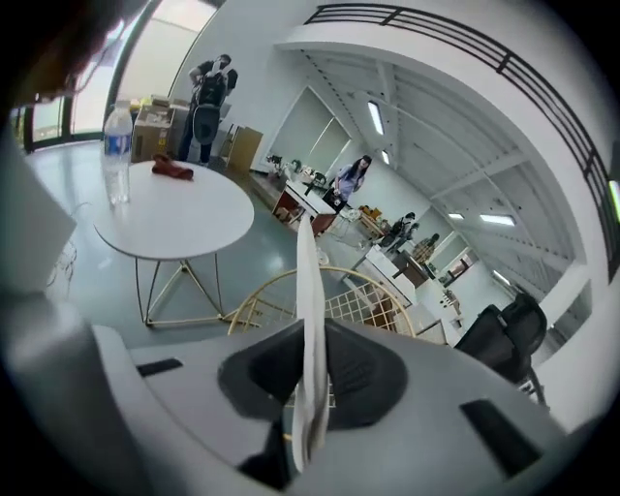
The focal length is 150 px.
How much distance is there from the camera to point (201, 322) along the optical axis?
2.066ft

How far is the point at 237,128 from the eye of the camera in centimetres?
184.9

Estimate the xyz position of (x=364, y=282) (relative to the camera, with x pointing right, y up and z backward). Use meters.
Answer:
(0.606, -0.428, -1.644)

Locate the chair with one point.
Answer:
(373, 304)

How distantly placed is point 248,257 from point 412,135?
3.942m

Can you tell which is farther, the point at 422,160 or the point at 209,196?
the point at 422,160

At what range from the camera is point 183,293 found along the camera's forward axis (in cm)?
67.0

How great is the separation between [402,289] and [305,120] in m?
4.340

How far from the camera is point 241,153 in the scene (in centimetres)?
261.2

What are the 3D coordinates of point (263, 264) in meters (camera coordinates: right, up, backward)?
(-0.428, -0.163, -1.225)

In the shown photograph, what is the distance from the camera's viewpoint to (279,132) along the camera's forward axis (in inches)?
118.63

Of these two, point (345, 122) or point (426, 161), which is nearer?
point (426, 161)

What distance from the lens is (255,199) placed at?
1.928m

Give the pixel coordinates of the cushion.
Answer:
[308,290]

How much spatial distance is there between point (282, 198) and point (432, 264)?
650.8cm

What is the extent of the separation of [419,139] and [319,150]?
311.9cm

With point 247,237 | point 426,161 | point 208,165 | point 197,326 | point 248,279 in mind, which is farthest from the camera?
point 426,161

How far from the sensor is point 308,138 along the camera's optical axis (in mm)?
3736

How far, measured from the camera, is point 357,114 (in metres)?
3.277
